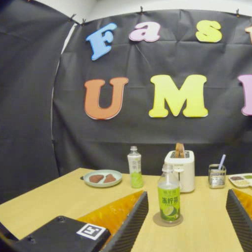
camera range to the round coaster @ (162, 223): 38.7cm
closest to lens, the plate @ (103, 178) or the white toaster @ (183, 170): the white toaster
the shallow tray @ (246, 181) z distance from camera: 52.9cm
